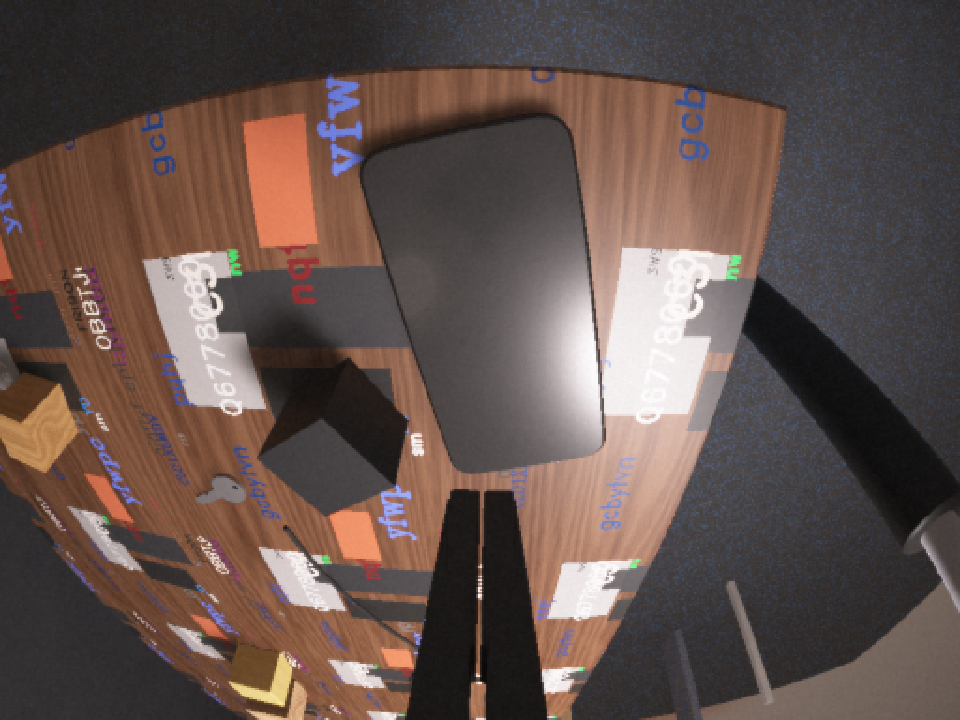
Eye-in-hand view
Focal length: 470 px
Robot, how far are your fingertips from the key (cm)? roughly 22.8 cm
Is the cube located at (336, 441) inside 19 cm of the manipulator's finger tips? yes
What lateral offset separates the phone from the gripper's fingertips (cm)? My estimate is 0.3 cm to the right.
Which is in closer range of the fingertips, the cube located at (34, 420) or the spot at pixel (342, 377)? It's the spot at pixel (342, 377) that's closer.
How far left/right must the TCP travel to sit in line with the spot at pixel (68, 419) (cm)? 28.1 cm to the left to line up with the spot at pixel (68, 419).
Which direction, left or right, aligns the end effector with the spot at pixel (420, 490)? It's left for the spot at pixel (420, 490).
how far forward must the claw go to be level with the phone
(Unit: cm) About 10.0 cm along the axis.
